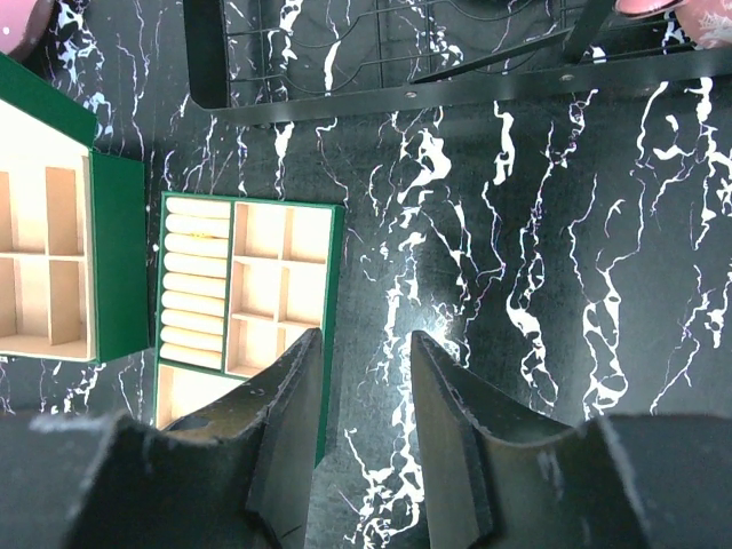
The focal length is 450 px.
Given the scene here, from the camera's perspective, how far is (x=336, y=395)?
1.242 feet

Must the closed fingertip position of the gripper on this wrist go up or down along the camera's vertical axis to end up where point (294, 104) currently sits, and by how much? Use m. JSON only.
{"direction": "up", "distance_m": 0.137}

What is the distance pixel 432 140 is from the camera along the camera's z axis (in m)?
0.343

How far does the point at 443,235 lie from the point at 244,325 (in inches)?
7.24

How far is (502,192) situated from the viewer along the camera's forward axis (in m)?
0.335

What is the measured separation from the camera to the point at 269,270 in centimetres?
37.5

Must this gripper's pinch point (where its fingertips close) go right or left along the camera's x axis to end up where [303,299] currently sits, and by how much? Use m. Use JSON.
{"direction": "left", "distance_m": 0.054}

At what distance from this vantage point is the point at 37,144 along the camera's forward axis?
0.355 metres

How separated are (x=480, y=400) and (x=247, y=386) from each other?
0.160 feet

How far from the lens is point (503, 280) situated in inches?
13.36

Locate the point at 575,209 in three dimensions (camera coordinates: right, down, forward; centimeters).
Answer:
(14.9, -5.0, 32.3)

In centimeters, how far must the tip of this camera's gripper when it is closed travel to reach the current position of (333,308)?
21.8

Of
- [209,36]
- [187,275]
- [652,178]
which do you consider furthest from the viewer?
[187,275]

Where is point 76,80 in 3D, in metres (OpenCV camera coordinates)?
(-0.276, -0.186, 0.415)

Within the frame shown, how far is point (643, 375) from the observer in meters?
0.322

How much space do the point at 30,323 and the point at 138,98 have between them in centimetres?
24.9

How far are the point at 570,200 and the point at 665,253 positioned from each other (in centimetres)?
7.4

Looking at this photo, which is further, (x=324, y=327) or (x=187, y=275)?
(x=187, y=275)

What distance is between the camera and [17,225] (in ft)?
1.430

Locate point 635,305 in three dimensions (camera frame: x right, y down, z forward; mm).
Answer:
(190, 19, 319)

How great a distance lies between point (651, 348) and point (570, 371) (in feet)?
0.190

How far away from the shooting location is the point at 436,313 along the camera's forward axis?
1.159ft

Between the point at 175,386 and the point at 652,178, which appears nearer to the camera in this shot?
the point at 652,178

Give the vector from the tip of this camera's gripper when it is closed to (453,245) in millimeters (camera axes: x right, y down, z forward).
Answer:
(66, -46, 197)

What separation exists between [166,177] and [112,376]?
0.657 feet

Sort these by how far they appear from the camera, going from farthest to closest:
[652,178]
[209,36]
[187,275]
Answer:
1. [187,275]
2. [209,36]
3. [652,178]

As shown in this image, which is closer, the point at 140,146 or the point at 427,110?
the point at 427,110
